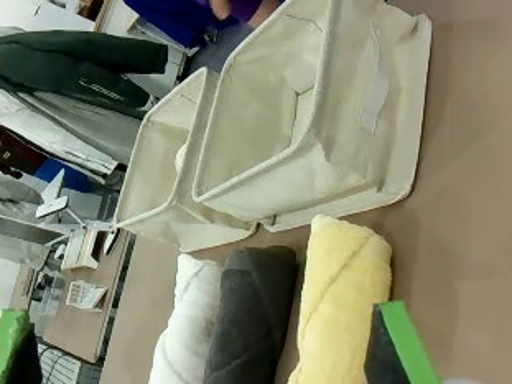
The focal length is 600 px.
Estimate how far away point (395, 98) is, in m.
0.591
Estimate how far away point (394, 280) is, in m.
0.537
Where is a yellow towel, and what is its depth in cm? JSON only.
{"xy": [349, 259], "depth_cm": 51.1}
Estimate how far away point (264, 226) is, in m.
0.802
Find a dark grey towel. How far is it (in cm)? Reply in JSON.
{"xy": [257, 284], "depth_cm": 65.4}
